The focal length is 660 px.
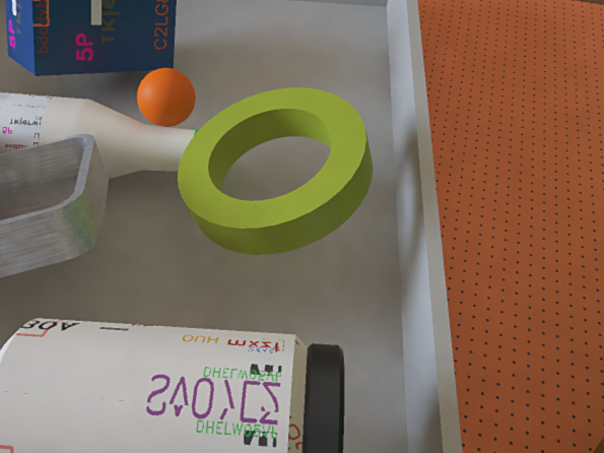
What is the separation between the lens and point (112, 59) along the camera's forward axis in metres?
0.49

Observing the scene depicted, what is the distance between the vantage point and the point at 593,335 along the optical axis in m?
0.43

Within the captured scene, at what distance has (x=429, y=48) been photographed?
59.8 cm

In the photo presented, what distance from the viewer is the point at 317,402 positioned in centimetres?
24.8

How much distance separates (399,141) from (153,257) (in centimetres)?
19.4

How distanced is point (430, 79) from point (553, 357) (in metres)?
0.26

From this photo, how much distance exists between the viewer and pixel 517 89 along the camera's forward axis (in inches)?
22.41

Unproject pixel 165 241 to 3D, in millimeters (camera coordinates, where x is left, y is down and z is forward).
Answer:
(92, 10, 444)

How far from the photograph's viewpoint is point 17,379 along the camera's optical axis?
9.73 inches

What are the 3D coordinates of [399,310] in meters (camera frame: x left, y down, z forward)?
(-0.061, 0.053, 0.424)

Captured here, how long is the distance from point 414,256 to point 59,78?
1.096 feet

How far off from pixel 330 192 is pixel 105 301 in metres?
0.16

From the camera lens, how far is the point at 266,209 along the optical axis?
363 mm

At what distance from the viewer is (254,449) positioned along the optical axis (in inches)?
9.40

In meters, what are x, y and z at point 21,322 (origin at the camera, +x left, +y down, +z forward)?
(0.172, 0.059, 0.398)

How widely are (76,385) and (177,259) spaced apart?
193 millimetres

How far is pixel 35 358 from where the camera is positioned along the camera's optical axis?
25.3 cm
